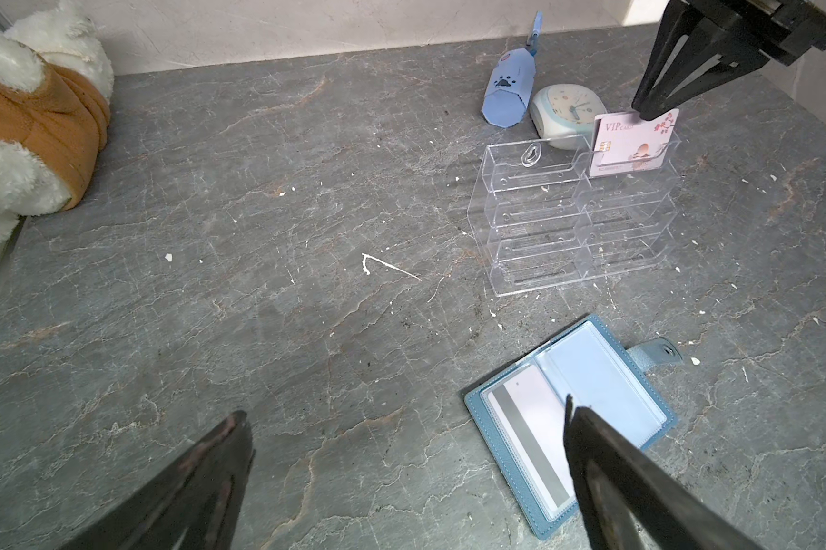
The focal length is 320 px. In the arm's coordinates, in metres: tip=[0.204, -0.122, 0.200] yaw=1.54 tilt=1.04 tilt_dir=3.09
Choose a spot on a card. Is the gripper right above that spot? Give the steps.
Card: pixel (629, 140)
Going straight down, the gripper lands at: (401, 458)
Offset right in the image: about 0.225 m
Offset up in the image: about 0.249 m
Image right, in the arm's axes = (cos(yaw), sin(yaw)) = (cos(1.54), sin(1.54)) = (0.031, 1.000)
Image up, in the arm's axes = (-sin(yaw), cos(yaw)) = (-1.000, 0.031)
Move = offset right * image right + offset up * image up = 0.225 * (0.031, 1.000) + 0.249 * (-1.000, 0.031) = (-0.242, 0.233) m
Target = tip + move = (0.204, -0.122) + (-0.242, 0.233) = (-0.038, 0.111) m
Length of the move = sqrt((-0.242)^2 + 0.233^2) = 0.336 m
Lined up (within 0.02 m)? 0.336 >= 0.02, so no
